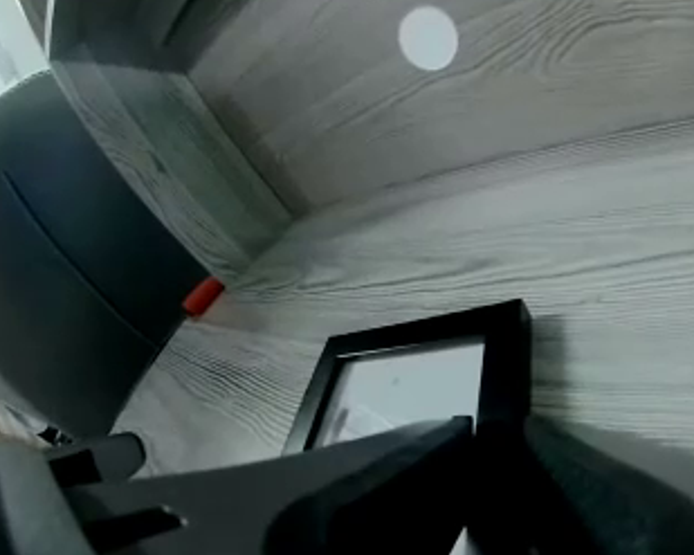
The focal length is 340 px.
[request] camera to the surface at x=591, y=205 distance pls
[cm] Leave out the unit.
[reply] 15.0
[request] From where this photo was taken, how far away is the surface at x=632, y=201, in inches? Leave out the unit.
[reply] 5.1
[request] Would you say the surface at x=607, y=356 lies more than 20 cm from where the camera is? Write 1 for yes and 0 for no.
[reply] 0
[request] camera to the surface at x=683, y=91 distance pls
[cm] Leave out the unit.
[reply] 12.5
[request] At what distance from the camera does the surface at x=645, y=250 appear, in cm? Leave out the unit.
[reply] 10.9
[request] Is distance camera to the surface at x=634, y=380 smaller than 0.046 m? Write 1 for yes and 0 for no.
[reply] 0
